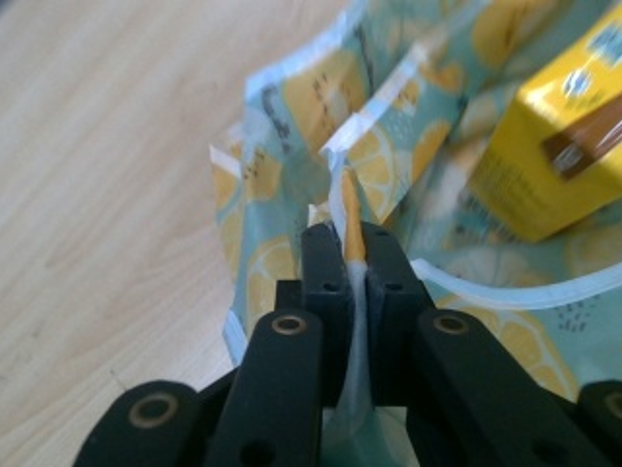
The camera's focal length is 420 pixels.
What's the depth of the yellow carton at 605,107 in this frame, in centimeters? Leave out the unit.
11
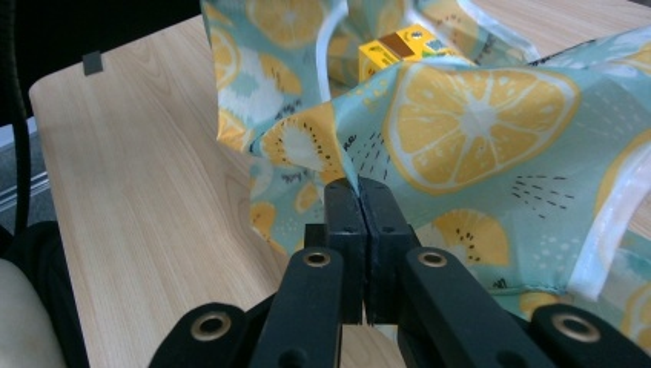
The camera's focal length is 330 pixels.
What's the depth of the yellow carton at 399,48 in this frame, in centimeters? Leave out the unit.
17
